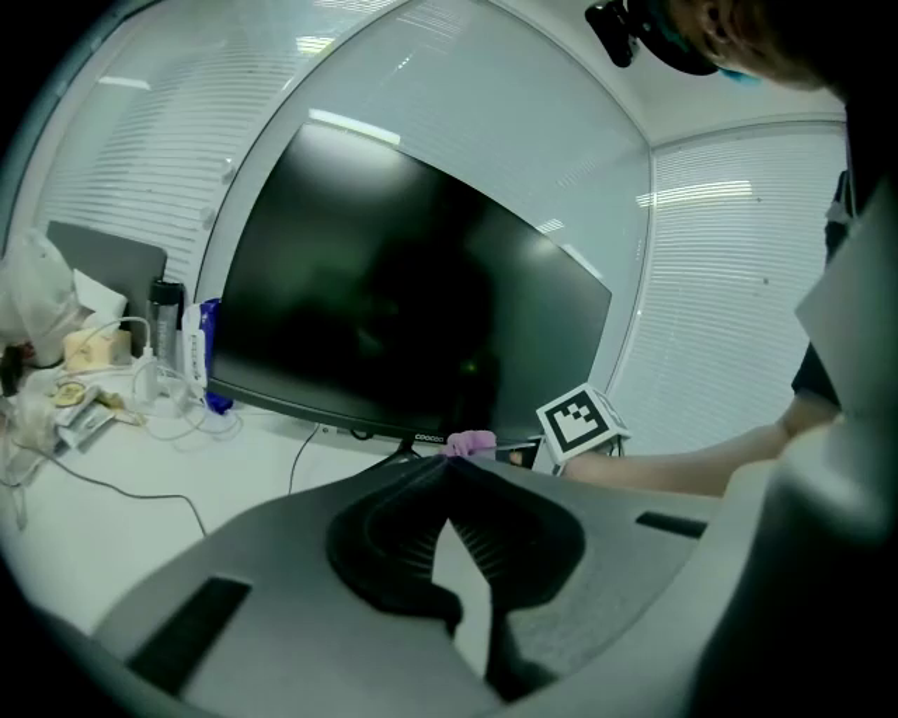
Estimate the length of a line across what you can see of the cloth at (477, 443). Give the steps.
Real size ≈ 7.1 cm
Endpoints: (446, 443), (496, 443)
Apparent size = 496 - 446 = 50 px
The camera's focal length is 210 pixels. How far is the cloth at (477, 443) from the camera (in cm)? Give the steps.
Distance from the camera = focal length · real size / apparent size = 210 · 7.1 / 50 = 29.8 cm
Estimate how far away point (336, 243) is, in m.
0.209
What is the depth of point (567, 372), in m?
0.378
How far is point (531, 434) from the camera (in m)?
0.376
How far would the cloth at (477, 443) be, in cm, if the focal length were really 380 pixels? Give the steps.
Distance from the camera = focal length · real size / apparent size = 380 · 7.1 / 50 = 54.0 cm
